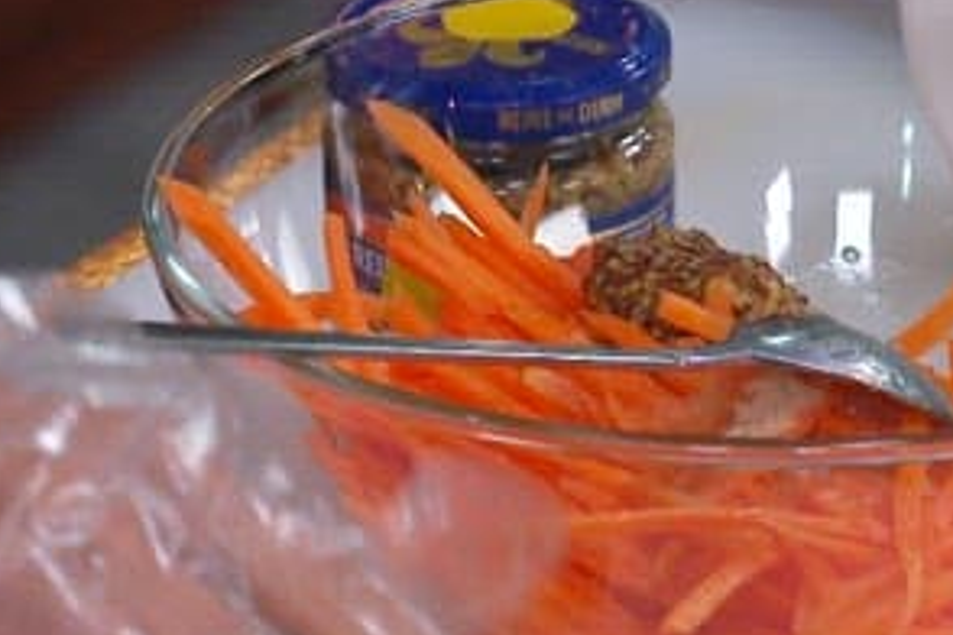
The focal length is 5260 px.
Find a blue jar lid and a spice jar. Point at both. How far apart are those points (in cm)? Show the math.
Blue jar lid: at (510, 59), depth ~ 105.3 cm
Spice jar: at (510, 108), depth ~ 104.3 cm
Difference in the image plane ~ 1.0 cm
Depth difference = 105.3 - 104.3 = 1.0 cm
Total distance = sqrt(difference in the image plane**2 + depth difference**2) = sqrt(1.0**2 + 1.0**2) = 1.4 cm
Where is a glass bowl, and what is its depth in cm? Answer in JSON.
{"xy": [902, 539], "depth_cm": 88.3}
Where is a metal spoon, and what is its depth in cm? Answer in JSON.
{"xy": [743, 348], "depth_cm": 93.1}
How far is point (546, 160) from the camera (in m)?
1.050
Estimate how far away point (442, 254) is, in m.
0.969
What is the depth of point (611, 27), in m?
1.067
